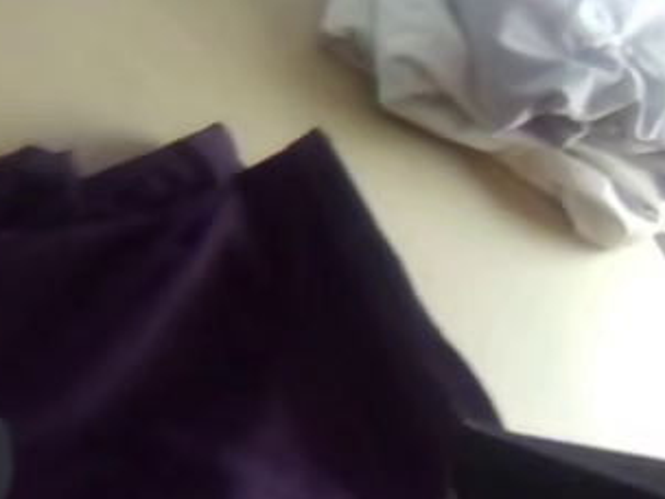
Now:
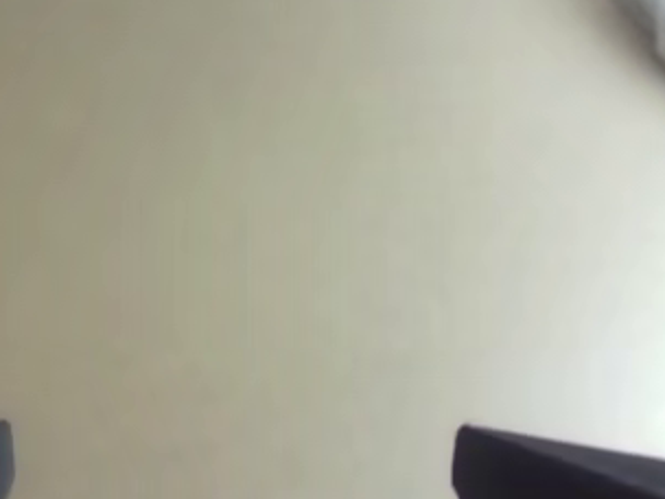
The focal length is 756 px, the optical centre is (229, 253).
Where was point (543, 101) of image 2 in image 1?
hidden
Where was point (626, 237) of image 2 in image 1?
hidden
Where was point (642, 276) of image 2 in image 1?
hidden
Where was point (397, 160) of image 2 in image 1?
out of view
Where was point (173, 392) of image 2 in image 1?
out of view
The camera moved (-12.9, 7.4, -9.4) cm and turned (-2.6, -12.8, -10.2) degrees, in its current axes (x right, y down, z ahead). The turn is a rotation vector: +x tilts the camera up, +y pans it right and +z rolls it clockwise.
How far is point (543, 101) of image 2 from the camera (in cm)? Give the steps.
In image 1: hidden, so can't triangulate
Estimated depth ≈ 45.6 cm
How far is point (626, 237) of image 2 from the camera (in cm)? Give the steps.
In image 1: hidden, so can't triangulate
Estimated depth ≈ 44.0 cm
